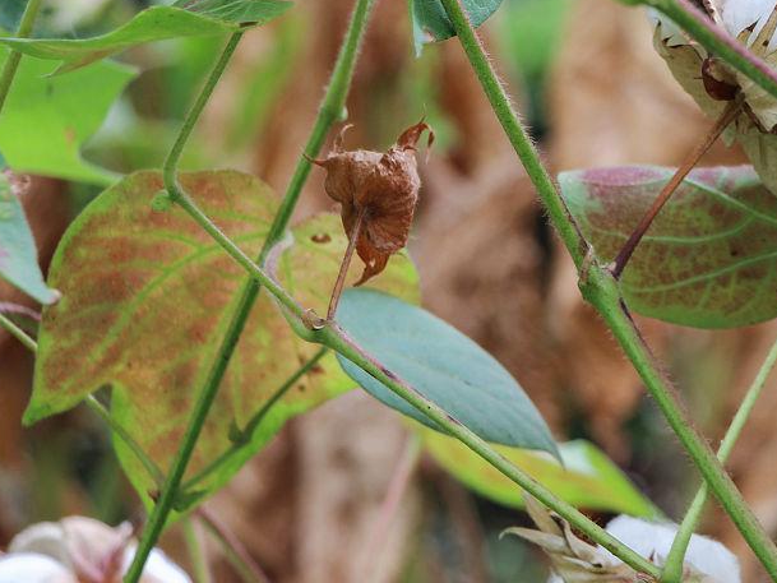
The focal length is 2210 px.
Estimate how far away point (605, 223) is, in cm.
57.2
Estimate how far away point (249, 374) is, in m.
0.622
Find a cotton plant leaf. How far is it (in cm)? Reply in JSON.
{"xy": [184, 318], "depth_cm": 61.0}
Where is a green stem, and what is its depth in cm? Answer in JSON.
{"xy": [582, 253], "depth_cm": 50.8}
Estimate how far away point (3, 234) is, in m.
0.427
